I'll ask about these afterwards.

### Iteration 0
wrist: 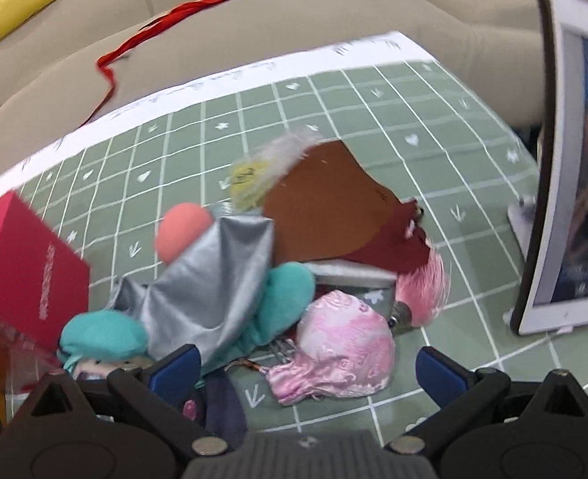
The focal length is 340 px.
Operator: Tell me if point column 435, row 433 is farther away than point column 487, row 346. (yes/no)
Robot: No
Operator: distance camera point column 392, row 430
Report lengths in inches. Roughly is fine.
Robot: About 7 inches
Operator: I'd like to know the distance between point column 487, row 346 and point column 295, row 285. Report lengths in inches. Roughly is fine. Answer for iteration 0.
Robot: About 5 inches
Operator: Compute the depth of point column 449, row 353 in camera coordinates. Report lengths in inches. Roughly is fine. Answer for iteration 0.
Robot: About 8 inches

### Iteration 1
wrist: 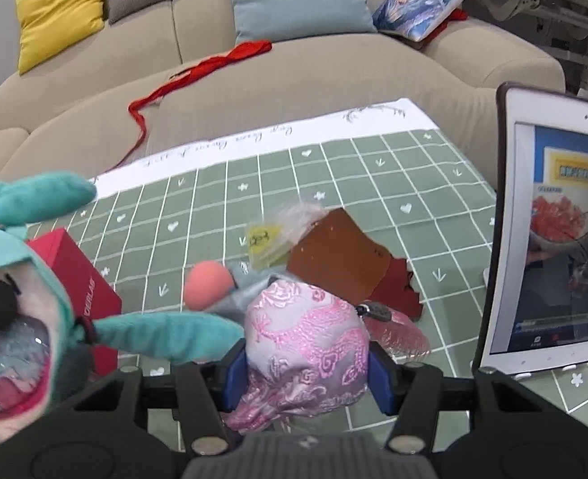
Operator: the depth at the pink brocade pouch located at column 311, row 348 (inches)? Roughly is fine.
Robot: About 5 inches
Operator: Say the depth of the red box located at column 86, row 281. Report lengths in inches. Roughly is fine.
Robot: About 11 inches
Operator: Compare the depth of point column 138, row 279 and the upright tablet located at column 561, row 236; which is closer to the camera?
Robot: The upright tablet located at column 561, row 236
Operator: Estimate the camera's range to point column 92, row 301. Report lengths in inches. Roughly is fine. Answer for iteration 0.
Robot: About 10 inches

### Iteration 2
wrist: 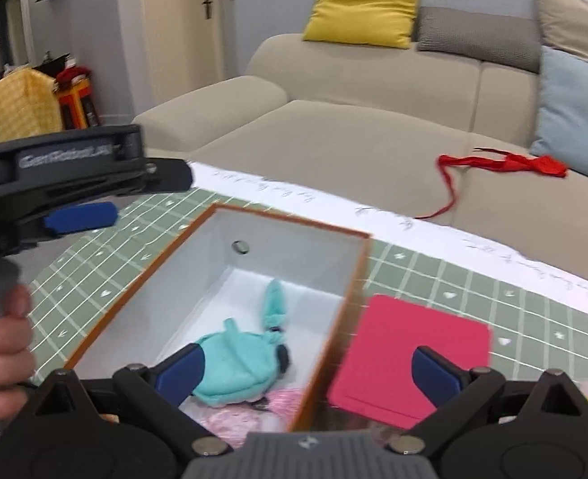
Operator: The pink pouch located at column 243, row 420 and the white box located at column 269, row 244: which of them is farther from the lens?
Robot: The white box

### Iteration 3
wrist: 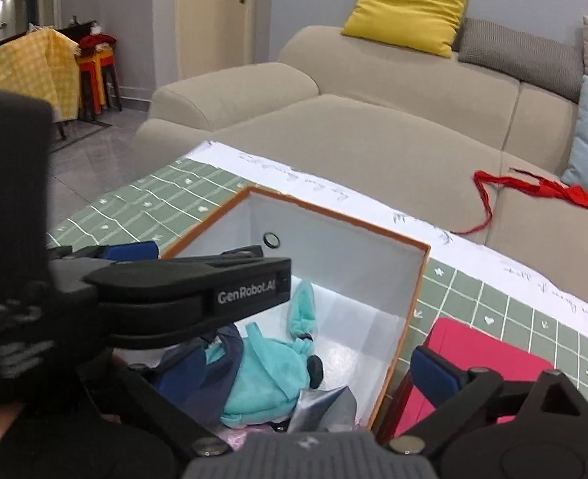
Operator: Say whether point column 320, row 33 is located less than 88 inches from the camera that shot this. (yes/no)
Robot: Yes
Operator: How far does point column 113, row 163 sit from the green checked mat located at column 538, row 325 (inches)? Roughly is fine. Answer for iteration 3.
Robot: About 73 inches
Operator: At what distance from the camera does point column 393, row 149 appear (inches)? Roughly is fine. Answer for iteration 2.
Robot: About 32 inches
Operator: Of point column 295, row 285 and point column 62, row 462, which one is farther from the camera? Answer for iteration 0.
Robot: Point column 295, row 285
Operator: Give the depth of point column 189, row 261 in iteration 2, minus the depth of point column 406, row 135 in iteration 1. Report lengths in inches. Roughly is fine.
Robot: -3 inches
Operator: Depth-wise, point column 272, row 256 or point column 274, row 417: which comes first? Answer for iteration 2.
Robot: Point column 274, row 417
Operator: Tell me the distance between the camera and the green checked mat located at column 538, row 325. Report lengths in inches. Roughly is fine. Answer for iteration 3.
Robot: About 15 inches
